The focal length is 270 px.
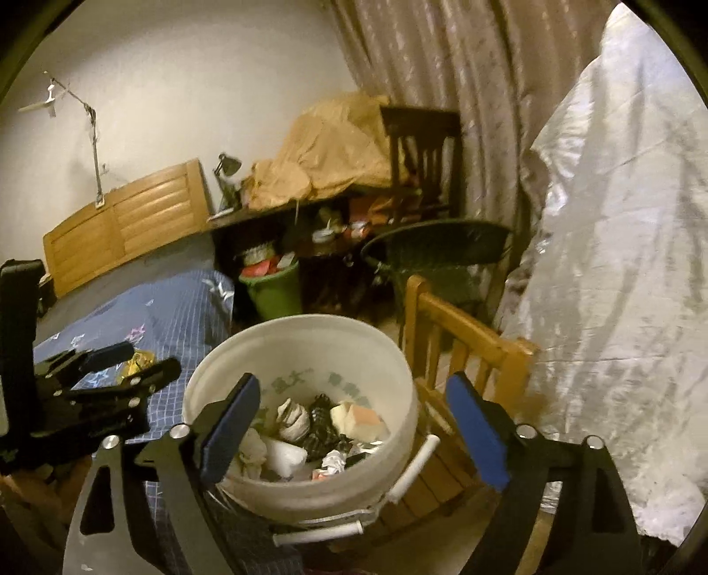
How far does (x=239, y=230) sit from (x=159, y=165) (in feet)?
3.19

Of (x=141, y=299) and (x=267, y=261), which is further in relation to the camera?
(x=267, y=261)

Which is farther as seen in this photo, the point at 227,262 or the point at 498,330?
the point at 227,262

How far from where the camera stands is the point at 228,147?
1.56 meters

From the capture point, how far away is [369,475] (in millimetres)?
176

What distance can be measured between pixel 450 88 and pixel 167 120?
1820mm

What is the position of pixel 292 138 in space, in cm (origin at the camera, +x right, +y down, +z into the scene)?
(-44.4, -112.7, 161.2)

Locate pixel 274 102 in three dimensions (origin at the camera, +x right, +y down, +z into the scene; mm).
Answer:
(-611, -1474, 1567)

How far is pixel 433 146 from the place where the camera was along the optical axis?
95.6 centimetres

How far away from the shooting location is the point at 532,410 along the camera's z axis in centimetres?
32.9

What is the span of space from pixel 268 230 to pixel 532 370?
134.6cm

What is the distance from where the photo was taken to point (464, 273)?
99.7 cm

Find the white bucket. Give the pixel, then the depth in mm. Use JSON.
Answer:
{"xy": [305, 341], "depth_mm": 377}

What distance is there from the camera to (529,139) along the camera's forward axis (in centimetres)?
71.7

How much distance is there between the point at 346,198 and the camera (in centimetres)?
133.8

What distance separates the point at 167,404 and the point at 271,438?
165mm

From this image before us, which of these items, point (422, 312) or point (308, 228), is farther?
point (308, 228)

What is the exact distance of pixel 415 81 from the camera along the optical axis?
105.8 centimetres
